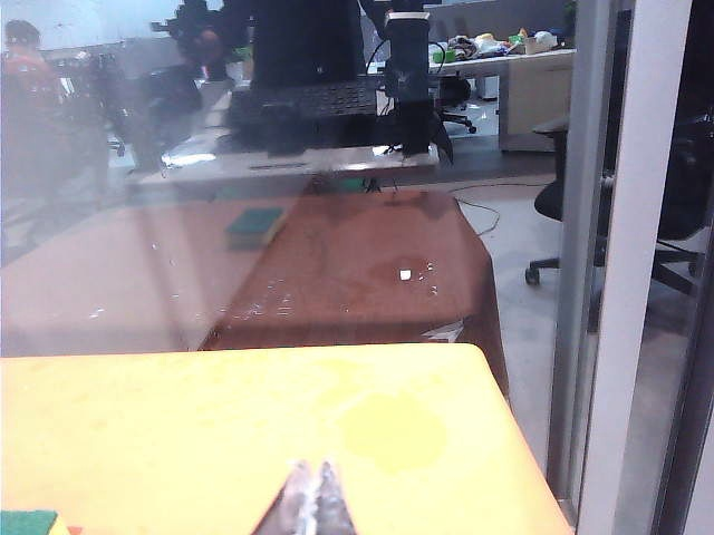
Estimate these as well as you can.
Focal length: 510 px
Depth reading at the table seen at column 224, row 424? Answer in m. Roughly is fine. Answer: 0.43
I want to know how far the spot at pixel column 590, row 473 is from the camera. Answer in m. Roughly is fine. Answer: 0.51
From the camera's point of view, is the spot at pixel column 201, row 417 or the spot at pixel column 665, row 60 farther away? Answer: spot at pixel column 201, row 417
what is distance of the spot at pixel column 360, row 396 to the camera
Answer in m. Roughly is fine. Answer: 0.45
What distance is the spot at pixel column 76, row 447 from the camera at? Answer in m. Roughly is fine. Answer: 0.42
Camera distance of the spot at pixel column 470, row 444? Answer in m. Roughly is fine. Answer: 0.38
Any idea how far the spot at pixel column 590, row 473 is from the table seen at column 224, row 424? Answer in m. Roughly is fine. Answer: 0.36
